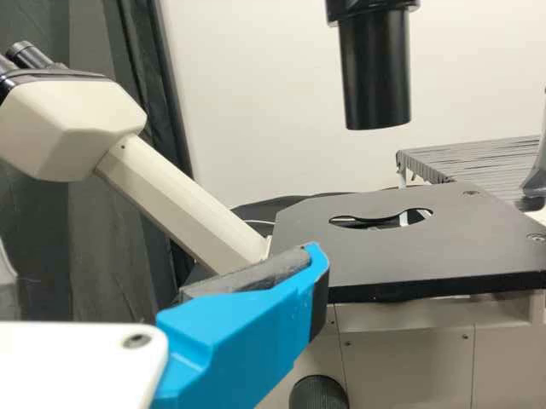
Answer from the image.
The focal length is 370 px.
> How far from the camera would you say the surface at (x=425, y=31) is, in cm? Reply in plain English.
94.6 cm from the camera.
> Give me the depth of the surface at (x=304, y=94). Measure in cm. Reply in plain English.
103.4 cm.
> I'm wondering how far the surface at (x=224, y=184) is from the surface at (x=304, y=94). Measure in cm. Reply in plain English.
Estimated: 35.7 cm.
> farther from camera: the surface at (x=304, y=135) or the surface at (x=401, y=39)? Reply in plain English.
I think the surface at (x=304, y=135).
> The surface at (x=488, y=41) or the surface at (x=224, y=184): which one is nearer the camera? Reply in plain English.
Pretty sure it's the surface at (x=488, y=41).
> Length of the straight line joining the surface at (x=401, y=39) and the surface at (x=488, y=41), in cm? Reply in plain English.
Close to 87.0 cm.
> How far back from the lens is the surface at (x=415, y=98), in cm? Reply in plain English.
About 100.2 cm.
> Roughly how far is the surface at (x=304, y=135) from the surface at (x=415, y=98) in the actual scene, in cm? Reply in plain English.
They're about 30.7 cm apart.
